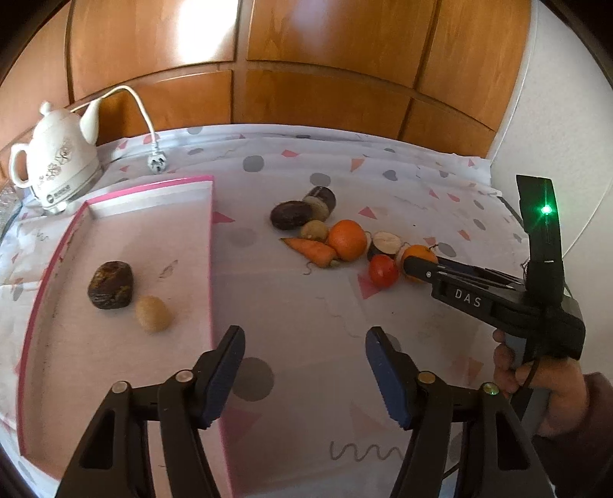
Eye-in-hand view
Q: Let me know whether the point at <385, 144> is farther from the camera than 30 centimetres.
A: yes
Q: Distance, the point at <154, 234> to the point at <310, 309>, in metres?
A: 0.173
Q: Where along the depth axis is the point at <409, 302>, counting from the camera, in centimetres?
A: 20.5
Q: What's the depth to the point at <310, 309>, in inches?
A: 7.3
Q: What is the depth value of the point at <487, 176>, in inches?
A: 18.9
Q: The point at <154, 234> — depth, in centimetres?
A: 20.5
